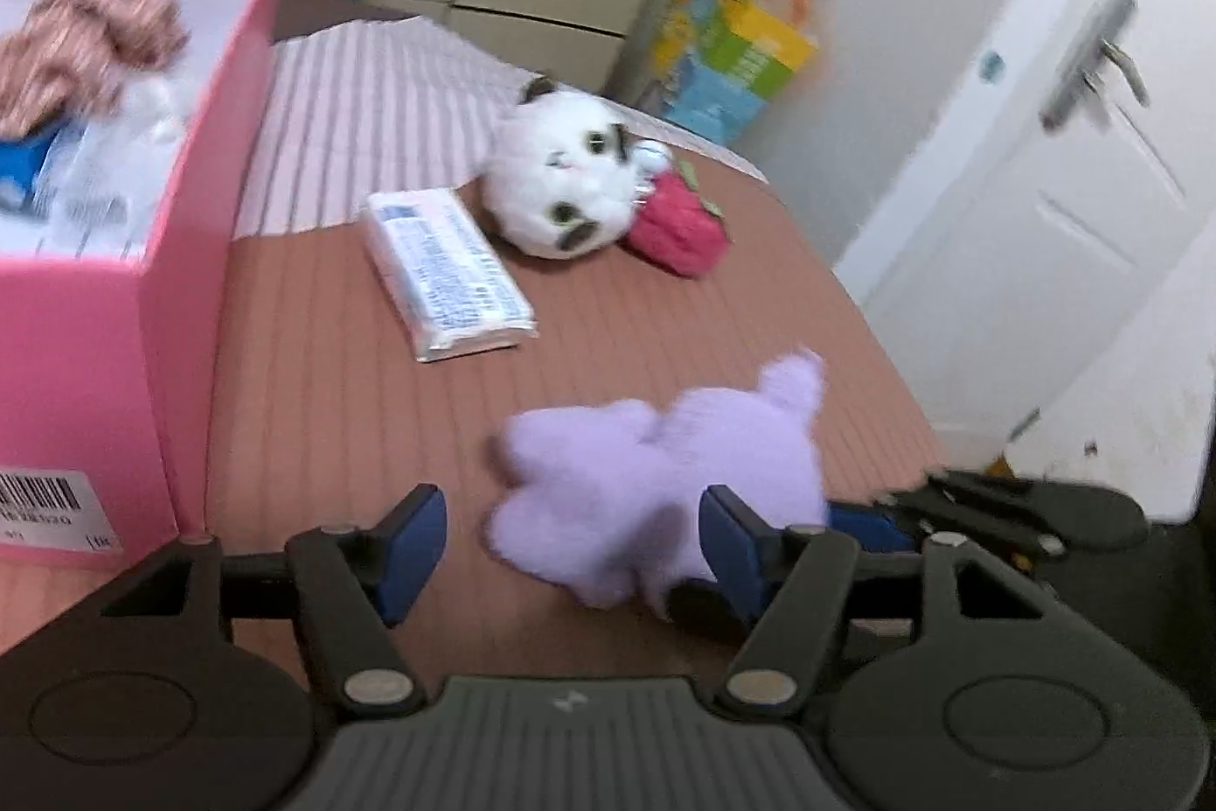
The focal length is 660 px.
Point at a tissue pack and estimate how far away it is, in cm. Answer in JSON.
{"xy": [448, 275], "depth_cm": 23.1}
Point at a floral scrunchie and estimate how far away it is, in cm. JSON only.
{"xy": [81, 47], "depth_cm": 16.4}
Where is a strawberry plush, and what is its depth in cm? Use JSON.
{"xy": [675, 224], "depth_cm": 30.3}
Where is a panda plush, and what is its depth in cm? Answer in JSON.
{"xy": [566, 177], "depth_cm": 25.2}
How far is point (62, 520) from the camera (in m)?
0.108
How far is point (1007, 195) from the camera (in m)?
0.676
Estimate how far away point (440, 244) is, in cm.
24.1
